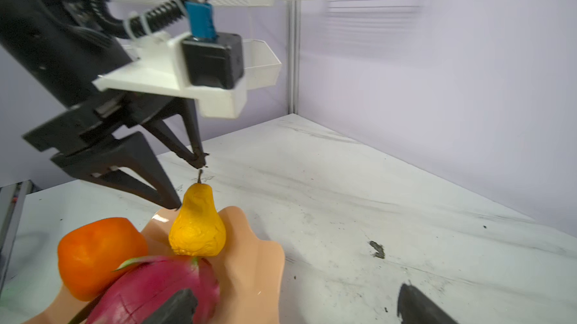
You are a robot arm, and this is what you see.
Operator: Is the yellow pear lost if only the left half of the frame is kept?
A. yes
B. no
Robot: B. no
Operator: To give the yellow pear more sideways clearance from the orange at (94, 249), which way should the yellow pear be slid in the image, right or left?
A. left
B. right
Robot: B. right
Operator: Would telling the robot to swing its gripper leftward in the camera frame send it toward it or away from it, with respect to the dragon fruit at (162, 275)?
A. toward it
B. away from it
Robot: A. toward it
